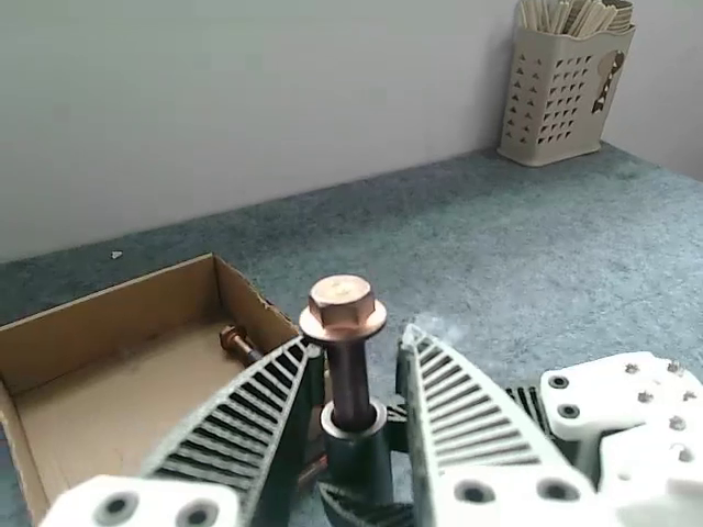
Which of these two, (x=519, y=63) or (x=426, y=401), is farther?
(x=519, y=63)

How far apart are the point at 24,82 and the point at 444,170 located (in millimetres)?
441

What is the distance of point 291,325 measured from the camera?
0.310 m

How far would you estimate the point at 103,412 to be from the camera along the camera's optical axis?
0.306 m

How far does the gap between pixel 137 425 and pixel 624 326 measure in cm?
35.6

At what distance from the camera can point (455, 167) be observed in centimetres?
63.0

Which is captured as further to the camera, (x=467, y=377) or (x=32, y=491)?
(x=32, y=491)

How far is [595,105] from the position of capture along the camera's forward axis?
2.023 ft

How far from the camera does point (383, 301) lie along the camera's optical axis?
406 millimetres

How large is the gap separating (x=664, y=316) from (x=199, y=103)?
1.422 ft

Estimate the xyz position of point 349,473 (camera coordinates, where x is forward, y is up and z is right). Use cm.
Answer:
(13.2, -5.6, 0.0)

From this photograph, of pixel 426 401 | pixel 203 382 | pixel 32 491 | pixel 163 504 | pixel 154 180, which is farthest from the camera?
pixel 154 180

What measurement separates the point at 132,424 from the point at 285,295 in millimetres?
150

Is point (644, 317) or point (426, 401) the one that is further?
point (644, 317)

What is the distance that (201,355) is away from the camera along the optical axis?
0.348 m

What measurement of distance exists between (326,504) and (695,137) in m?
1.014

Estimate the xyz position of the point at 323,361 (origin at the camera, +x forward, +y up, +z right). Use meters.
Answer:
(0.120, -0.024, -0.007)

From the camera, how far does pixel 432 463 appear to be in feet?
0.265

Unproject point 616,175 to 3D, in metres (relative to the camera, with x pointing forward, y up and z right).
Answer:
(0.624, 0.111, 0.333)

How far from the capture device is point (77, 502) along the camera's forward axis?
0.236 feet

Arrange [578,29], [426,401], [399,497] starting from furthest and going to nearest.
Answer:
1. [578,29]
2. [399,497]
3. [426,401]

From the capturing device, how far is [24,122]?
1.277ft

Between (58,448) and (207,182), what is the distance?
280 mm
